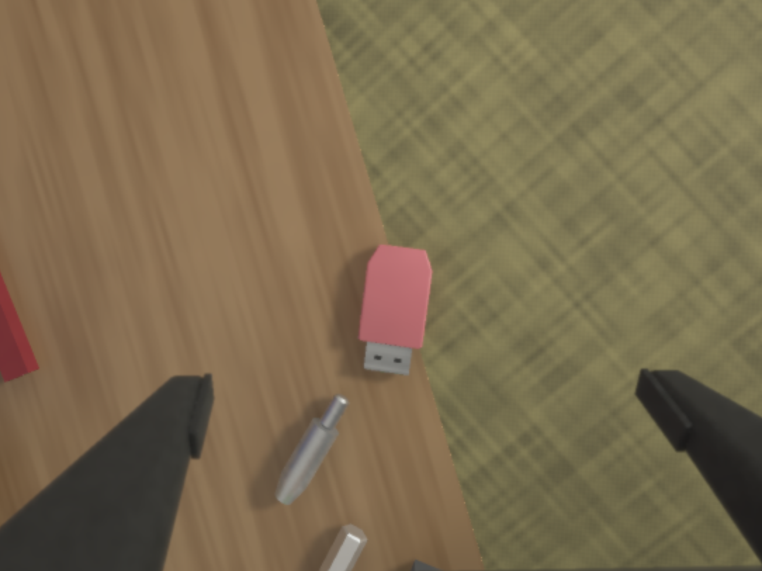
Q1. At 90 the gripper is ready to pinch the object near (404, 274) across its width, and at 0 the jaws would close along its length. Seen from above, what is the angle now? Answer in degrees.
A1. 82°

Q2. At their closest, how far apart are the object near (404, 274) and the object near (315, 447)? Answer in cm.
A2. 1.1 centimetres

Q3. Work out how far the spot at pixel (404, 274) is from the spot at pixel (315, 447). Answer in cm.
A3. 6.0 centimetres

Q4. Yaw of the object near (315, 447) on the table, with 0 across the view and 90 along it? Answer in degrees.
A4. 60°

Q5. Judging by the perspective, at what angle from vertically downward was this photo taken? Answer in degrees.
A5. 6°

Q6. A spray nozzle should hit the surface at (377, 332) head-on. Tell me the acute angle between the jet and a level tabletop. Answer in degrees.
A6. 90°

